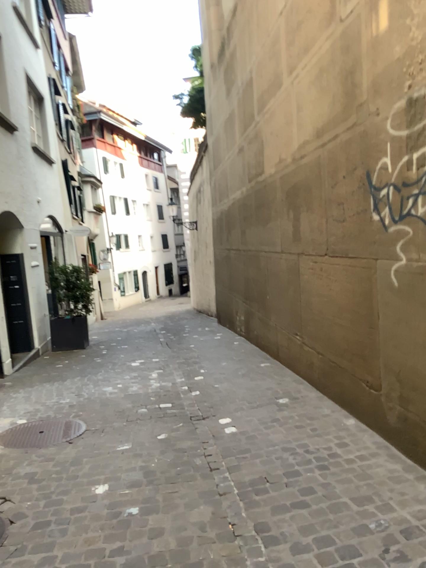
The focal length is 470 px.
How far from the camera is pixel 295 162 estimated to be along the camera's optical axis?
183 inches

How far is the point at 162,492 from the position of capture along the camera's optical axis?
2.69 metres

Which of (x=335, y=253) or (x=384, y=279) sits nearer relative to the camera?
(x=384, y=279)

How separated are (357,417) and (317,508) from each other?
1.28 metres

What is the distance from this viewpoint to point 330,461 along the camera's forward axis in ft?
9.40

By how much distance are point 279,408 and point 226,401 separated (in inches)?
22.1

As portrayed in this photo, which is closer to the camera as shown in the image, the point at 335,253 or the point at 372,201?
the point at 372,201

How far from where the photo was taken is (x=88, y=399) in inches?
188

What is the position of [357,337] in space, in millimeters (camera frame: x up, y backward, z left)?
(-437, -3475, -1066)

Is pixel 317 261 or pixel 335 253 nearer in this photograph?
pixel 335 253

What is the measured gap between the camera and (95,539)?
2.27 m

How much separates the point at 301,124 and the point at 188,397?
9.17 feet

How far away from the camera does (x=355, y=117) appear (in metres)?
3.22

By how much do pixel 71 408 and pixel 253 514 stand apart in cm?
264

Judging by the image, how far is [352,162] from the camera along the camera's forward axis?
330 cm

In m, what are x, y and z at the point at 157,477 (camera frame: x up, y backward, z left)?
(-1.22, -2.89, 0.33)

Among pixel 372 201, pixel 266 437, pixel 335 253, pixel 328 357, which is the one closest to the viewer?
pixel 372 201

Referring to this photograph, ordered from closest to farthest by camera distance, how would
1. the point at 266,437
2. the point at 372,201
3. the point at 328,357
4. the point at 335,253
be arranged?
the point at 372,201 < the point at 266,437 < the point at 335,253 < the point at 328,357

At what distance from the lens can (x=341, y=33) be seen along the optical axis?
332cm

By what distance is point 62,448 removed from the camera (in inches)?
137

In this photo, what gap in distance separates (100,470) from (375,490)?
168 centimetres

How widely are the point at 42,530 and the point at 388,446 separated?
207 cm

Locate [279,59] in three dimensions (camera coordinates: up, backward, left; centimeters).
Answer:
(230, -499, -71)
